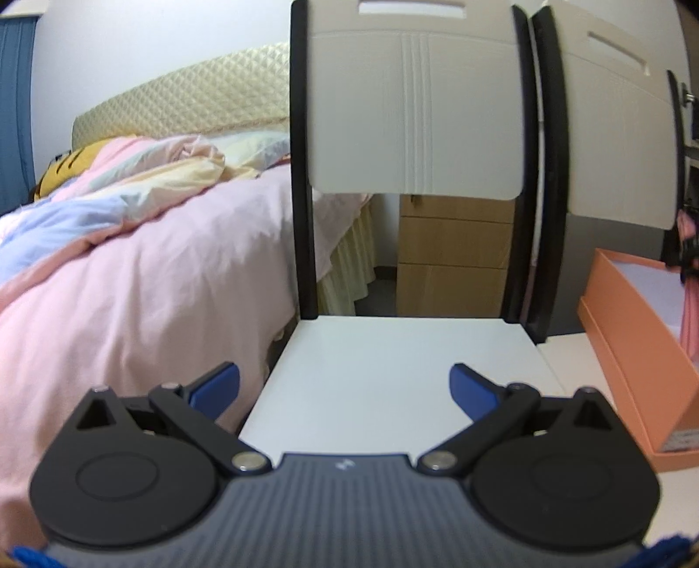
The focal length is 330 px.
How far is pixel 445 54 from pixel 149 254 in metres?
0.440

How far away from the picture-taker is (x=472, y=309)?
3.273 ft

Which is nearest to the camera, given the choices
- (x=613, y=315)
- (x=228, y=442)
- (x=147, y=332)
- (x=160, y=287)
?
(x=228, y=442)

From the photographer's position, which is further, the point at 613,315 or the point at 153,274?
the point at 613,315

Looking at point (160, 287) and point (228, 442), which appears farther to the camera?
point (160, 287)

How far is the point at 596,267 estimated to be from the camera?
0.399 m

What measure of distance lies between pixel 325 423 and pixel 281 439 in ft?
0.159

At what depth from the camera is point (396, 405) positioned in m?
0.325

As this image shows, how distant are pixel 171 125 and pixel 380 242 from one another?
1114mm

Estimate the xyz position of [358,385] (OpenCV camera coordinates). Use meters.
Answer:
(0.012, 0.110, 0.358)

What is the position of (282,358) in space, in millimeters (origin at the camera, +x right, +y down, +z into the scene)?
(-85, 89, 403)

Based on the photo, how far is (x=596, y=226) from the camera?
18.71 inches

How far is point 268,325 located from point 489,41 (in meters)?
0.503

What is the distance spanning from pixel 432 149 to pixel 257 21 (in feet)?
4.384

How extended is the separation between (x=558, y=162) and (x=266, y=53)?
1218 mm

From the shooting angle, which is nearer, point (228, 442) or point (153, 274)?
point (228, 442)

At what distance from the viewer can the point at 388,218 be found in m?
1.173

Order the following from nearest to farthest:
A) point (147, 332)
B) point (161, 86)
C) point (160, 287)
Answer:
point (147, 332) < point (160, 287) < point (161, 86)

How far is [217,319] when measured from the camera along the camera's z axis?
12.09 inches

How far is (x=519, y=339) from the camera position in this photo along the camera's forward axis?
0.415m

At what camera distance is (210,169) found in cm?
58.4

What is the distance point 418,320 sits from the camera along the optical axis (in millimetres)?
471

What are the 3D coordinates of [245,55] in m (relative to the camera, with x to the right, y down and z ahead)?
(-0.428, -0.975, 1.038)
